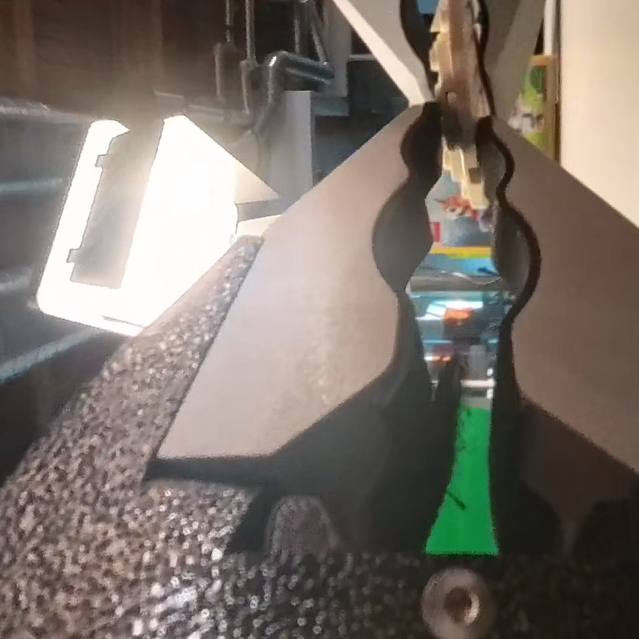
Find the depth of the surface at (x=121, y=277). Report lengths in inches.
It's roughly 24.0 in from the lens.
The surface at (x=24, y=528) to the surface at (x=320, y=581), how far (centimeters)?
Somewhere around 3.1 cm.
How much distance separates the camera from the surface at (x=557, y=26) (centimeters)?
That's 48.6 cm.
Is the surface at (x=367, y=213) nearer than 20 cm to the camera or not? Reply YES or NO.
YES.
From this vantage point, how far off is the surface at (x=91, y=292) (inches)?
I'd estimate 25.0 in.
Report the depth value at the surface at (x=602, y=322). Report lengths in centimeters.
Around 7.7 cm.
